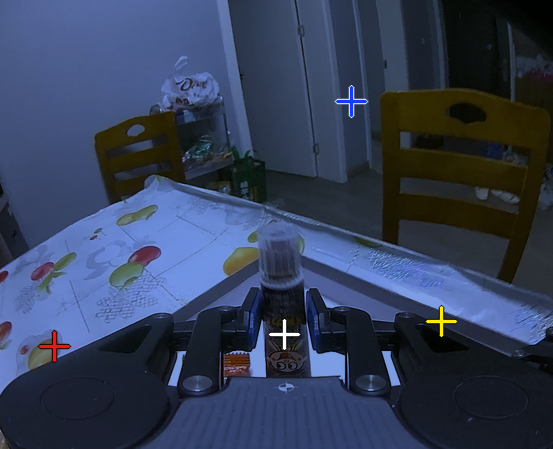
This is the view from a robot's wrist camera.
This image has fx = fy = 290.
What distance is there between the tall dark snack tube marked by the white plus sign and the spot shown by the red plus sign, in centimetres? 30.5 cm
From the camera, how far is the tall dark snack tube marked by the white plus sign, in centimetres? 12.8 cm
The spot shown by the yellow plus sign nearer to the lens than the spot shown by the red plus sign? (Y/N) Y
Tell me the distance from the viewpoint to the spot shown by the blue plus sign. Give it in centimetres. 223.7 cm
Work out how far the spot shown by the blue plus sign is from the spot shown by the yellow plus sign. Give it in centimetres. 237.6 cm
